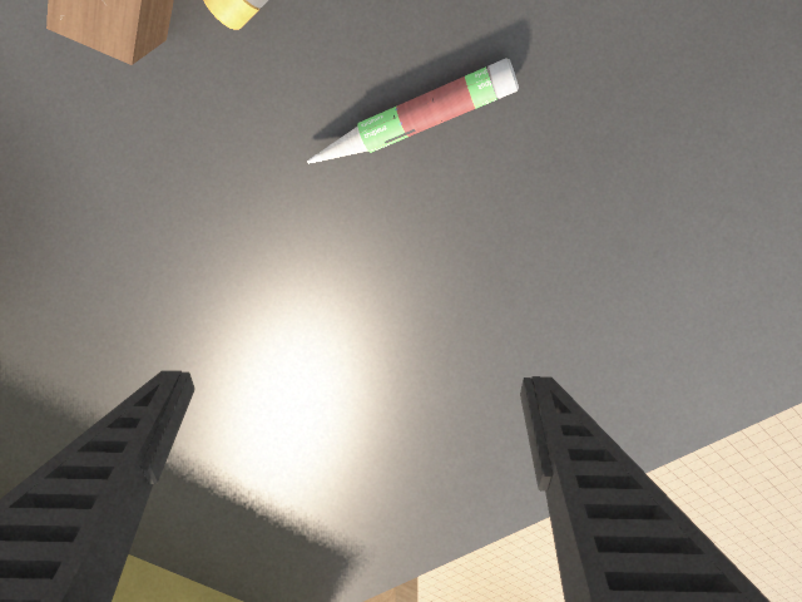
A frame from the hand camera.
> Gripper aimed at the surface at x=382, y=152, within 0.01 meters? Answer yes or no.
no
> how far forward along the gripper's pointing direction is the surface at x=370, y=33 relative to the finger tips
0.159 meters
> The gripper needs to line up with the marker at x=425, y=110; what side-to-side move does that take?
0.016 meters to the right
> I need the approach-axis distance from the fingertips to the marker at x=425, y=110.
0.146 meters
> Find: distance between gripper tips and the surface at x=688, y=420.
0.315 meters
